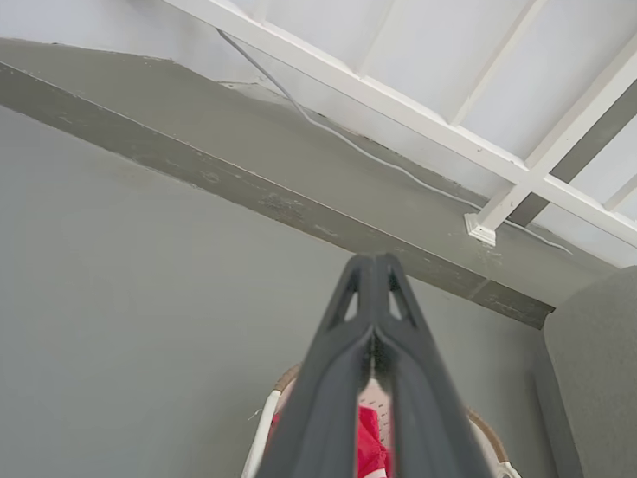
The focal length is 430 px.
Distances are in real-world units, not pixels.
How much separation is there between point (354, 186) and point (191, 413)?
48.4 cm

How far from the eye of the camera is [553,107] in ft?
3.01

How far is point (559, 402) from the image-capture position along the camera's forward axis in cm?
59.8

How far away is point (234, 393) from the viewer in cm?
52.1

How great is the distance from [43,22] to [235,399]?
0.65 meters

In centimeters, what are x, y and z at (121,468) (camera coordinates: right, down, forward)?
(-19.4, 22.6, 42.6)

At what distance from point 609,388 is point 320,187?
535mm

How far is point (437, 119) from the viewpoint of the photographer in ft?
2.41

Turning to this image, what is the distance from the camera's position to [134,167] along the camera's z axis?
27.84 inches

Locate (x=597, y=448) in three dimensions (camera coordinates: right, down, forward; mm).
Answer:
(358, 271, 502)

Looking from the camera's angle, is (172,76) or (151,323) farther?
(172,76)

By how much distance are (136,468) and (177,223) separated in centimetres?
34.6

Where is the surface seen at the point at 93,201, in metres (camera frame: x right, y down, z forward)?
(-0.320, -0.054, 0.630)

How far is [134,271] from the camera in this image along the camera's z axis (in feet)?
1.91

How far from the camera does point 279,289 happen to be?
0.66m

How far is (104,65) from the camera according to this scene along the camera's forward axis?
74.2 cm

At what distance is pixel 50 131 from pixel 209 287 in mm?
361

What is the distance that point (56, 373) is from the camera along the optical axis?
18.20 inches

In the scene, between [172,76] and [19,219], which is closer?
[19,219]

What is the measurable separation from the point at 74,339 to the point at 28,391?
0.07 m

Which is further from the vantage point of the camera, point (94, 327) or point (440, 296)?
point (440, 296)
